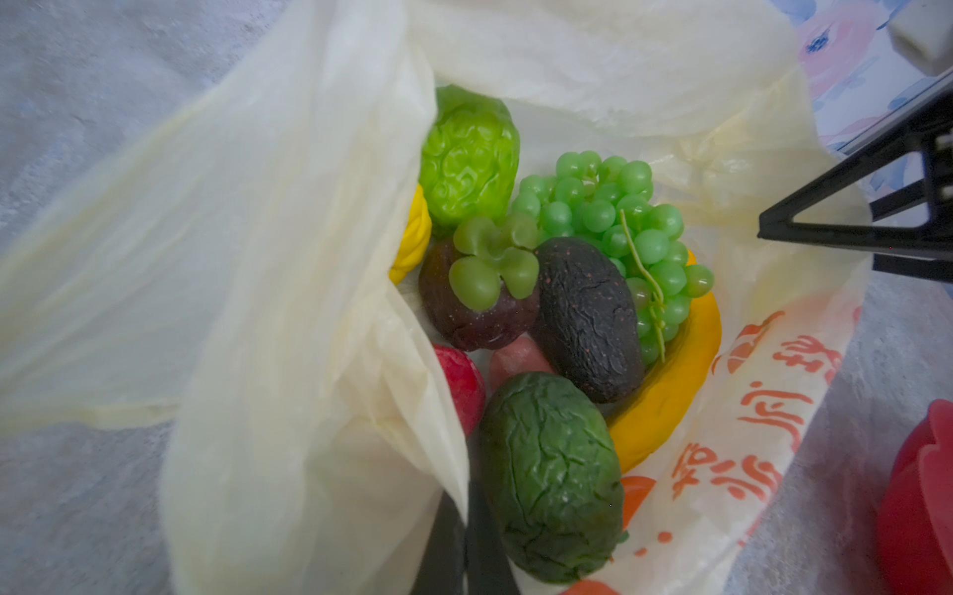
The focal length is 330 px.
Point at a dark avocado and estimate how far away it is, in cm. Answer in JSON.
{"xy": [583, 331], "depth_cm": 14.4}
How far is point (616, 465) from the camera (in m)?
0.108
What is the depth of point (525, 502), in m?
0.099
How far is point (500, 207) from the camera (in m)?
0.152
